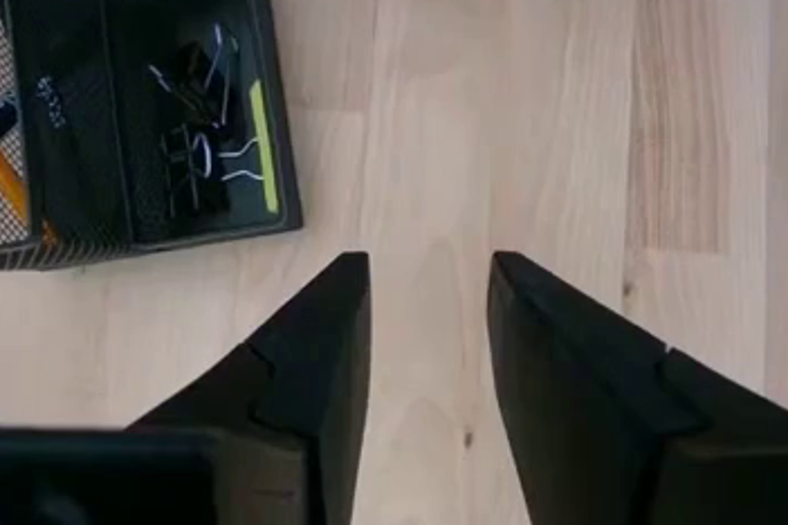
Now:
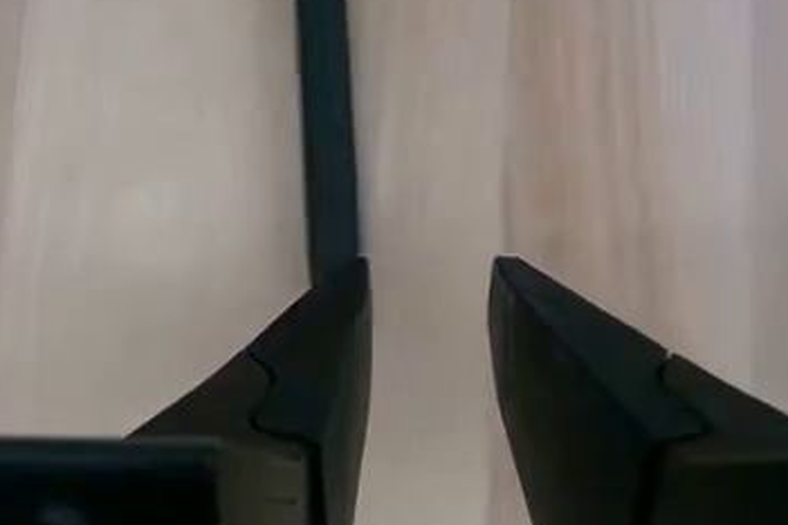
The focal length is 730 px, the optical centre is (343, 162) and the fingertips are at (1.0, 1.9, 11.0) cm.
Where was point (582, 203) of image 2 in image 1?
[676, 107]
